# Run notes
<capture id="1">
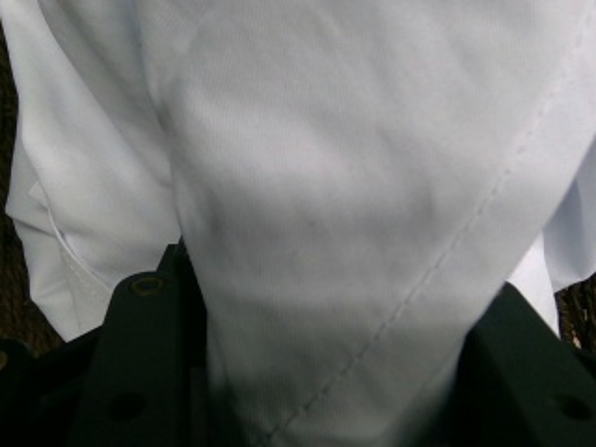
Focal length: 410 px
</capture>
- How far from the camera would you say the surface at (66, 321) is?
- approx. 138 millimetres
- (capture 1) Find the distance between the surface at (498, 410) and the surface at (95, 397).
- approx. 55 millimetres
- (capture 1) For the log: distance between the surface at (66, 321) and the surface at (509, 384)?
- approx. 139 millimetres
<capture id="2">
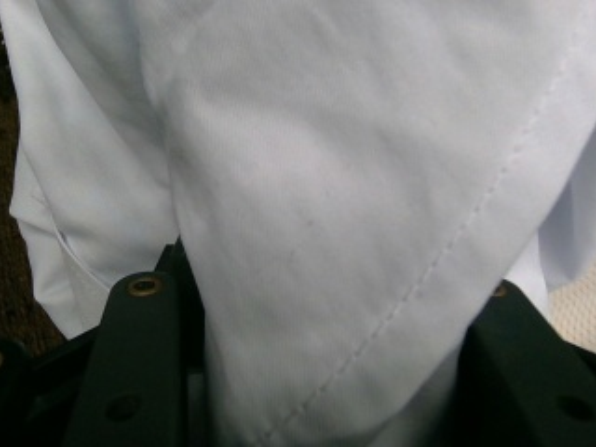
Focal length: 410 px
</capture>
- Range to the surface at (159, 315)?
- approx. 68 millimetres
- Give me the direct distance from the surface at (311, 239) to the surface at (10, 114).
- approx. 310 millimetres
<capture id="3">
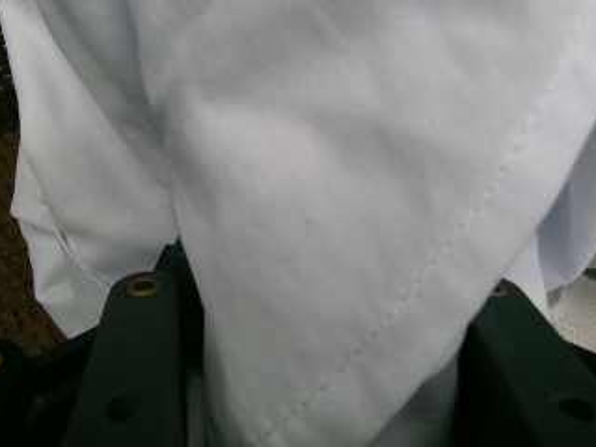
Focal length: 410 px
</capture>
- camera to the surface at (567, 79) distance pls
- approx. 61 millimetres
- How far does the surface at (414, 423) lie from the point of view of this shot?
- approx. 65 millimetres
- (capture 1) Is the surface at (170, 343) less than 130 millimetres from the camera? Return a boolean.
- true
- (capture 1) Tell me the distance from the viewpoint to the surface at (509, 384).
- approx. 57 millimetres
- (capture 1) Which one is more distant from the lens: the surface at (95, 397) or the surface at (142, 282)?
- the surface at (142, 282)
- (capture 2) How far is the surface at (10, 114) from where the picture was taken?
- approx. 274 millimetres
